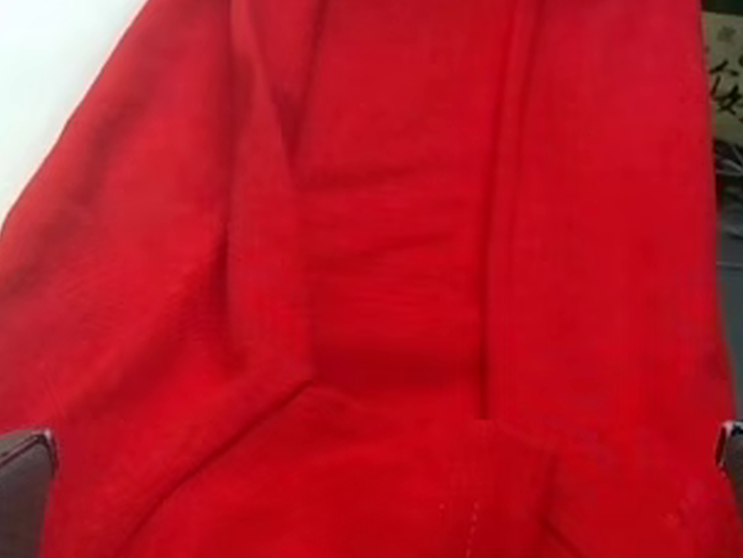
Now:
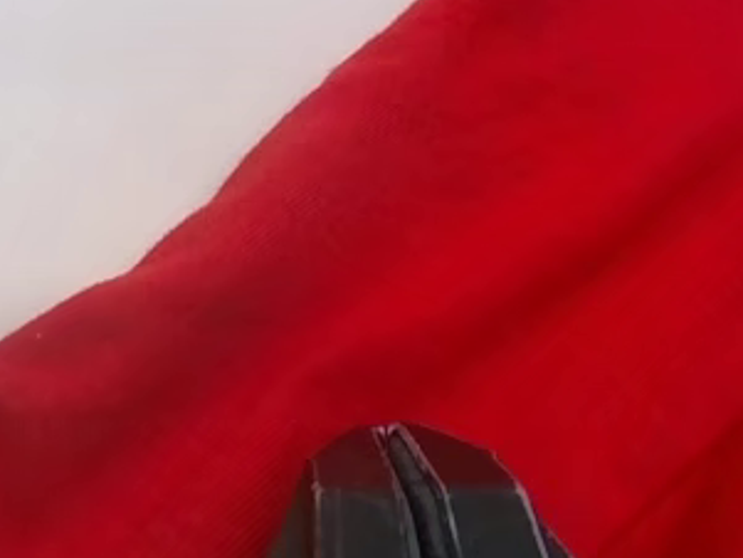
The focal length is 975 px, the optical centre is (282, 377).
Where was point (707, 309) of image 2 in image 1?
[173, 474]
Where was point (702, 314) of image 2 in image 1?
[170, 478]
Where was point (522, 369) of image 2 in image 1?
[59, 543]
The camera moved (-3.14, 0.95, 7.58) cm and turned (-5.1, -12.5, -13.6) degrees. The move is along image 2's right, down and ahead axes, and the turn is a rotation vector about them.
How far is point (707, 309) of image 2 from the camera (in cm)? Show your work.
In image 1: (173, 474)
Lens distortion: small
With the camera's turn undone = (173, 474) rotated by (5.1, 12.5, 13.6) degrees = (375, 384)
Disparity in x = 375 - 707 = -332 px
Pixels from centre = 375 - 282 = 93 px
Depth = (focal length · move right - pixels from centre · move ahead) / disparity = (975 · (-3.14) - 93 · 7.58) / (-332) = (-3061.5 - 704.94) / (-332) = -3766.44 / (-332) = 11.3 cm
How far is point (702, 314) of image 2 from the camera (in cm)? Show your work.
In image 1: (170, 478)
Lens distortion: small
With the camera's turn undone = (170, 478) rotated by (5.1, 12.5, 13.6) degrees = (372, 387)
Disparity in x = 372 - 702 = -330 px
Pixels from centre = 372 - 282 = 90 px
Depth = (focal length · move right - pixels from centre · move ahead) / disparity = (975 · (-3.14) - 90 · 7.58) / (-330) = (-3061.5 - 682.2) / (-330) = -3743.7 / (-330) = 11.3 cm
